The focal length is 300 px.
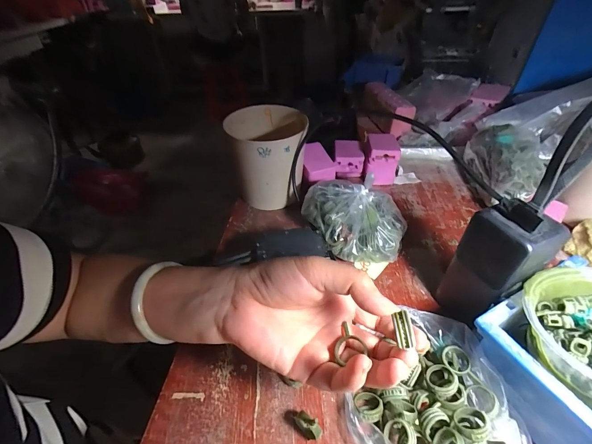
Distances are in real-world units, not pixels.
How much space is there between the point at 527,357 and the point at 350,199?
235 mm

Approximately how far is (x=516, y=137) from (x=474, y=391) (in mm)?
334

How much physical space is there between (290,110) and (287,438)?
39.9 centimetres

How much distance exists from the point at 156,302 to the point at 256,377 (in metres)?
0.118

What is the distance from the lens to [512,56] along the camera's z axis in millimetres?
654

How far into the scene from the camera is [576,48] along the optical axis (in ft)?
1.861

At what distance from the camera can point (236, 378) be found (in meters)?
0.281

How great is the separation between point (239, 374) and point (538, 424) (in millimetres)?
246

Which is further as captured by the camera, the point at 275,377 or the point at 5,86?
the point at 5,86

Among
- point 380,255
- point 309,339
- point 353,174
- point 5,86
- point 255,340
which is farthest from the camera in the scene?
point 5,86

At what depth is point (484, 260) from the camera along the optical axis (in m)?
0.262

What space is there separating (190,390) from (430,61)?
87.4 centimetres

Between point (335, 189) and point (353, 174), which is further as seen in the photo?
point (353, 174)

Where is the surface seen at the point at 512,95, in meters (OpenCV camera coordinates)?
(0.459, -0.268, 0.633)

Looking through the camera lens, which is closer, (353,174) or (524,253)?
(524,253)

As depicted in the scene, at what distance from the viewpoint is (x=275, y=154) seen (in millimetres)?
386

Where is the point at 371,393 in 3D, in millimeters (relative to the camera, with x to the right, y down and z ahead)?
(65, 148, 259)

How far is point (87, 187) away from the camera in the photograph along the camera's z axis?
1540mm

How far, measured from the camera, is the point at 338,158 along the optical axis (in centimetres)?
48.3

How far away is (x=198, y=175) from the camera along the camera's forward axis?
2.028 meters

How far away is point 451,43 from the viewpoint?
768 millimetres

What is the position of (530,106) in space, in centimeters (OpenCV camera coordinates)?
(38.5, -19.0, 49.1)

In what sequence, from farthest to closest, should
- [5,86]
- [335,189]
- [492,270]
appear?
[5,86] > [335,189] > [492,270]
